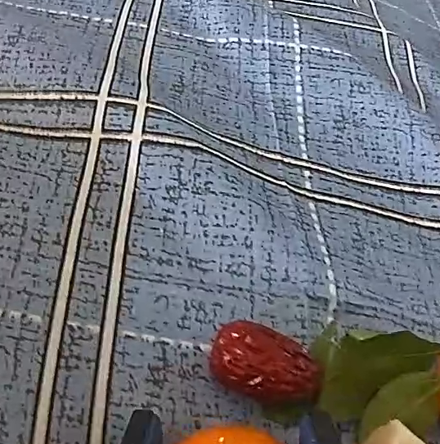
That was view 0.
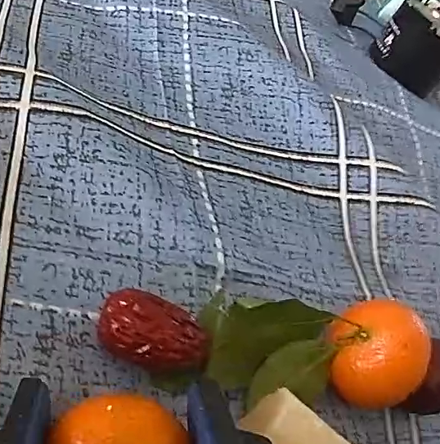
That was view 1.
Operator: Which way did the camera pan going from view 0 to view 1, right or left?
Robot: Right.
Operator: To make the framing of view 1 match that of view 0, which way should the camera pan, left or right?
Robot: Left.
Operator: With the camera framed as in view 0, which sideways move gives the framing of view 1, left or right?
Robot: Right.
